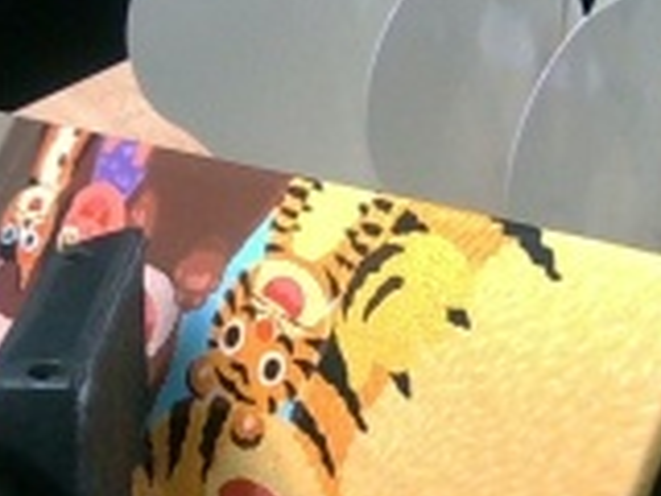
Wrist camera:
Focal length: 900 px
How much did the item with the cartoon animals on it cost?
The photo doesn't show a price, so I can't tell what it cost.
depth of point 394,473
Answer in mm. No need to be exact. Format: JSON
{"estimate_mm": 79}
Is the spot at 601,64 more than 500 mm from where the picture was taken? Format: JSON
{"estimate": false}
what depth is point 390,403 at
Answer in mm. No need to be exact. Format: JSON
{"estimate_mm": 82}
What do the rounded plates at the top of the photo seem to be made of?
They seem to be made of smooth metal.
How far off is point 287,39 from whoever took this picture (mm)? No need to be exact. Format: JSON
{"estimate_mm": 341}
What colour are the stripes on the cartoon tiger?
Black
